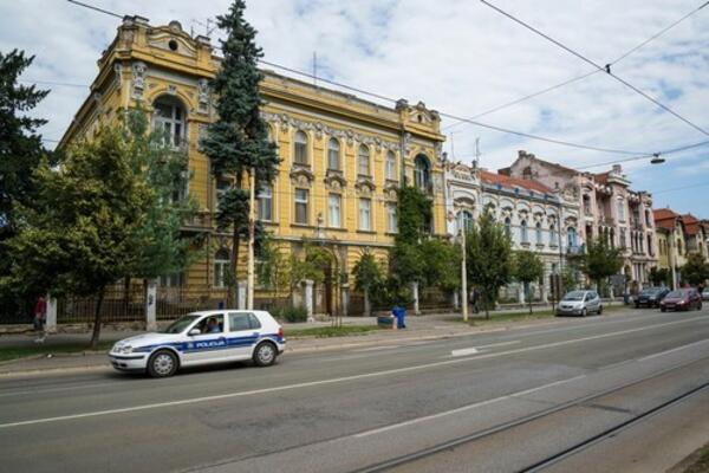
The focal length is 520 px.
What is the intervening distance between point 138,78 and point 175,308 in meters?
11.7

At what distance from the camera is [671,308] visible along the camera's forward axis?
36.9 meters

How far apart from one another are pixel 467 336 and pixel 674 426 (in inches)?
600

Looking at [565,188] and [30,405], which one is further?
[565,188]

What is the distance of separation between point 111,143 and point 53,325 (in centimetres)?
905

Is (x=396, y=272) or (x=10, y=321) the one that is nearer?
(x=10, y=321)

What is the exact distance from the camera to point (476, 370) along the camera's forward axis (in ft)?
38.0

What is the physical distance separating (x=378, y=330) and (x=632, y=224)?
180 feet

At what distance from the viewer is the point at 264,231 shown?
1034 inches

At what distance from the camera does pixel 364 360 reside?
14180 mm

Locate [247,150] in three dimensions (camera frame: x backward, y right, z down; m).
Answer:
(-25.64, -5.31, -4.25)

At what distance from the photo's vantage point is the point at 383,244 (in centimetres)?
3588

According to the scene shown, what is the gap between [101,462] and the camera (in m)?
5.63

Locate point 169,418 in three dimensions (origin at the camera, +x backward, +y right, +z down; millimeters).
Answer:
(-7664, -2744, 2691)

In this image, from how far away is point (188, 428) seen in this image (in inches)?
276

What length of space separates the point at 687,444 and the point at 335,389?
220 inches

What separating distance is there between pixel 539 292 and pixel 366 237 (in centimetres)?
2234

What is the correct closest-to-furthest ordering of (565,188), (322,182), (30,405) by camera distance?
(30,405)
(322,182)
(565,188)

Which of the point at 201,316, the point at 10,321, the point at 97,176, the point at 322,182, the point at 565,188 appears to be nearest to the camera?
the point at 201,316

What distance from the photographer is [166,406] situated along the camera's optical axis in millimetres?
8523

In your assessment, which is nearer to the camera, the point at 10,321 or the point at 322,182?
the point at 10,321

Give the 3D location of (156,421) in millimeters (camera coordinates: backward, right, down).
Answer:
(-7453, -2856, 2668)

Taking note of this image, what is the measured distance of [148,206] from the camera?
1745 centimetres
